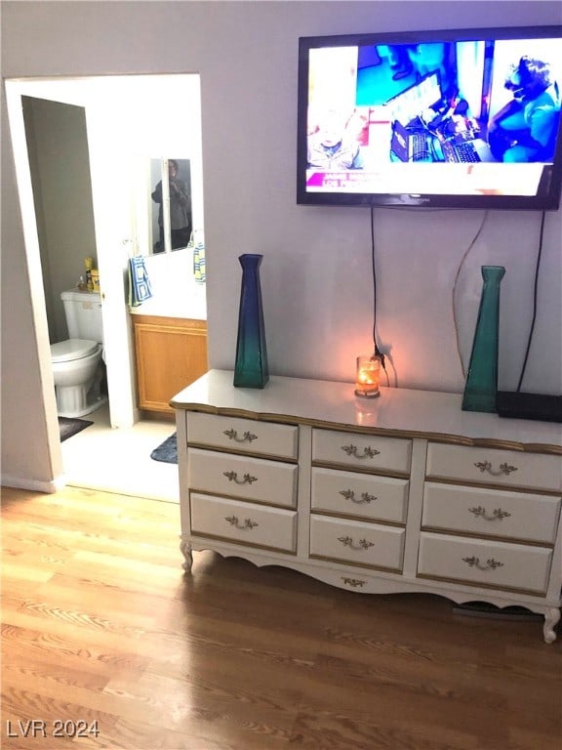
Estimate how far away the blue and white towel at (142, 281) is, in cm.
366.6
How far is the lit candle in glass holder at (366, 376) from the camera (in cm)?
236.5
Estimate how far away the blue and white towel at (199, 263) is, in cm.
400.4
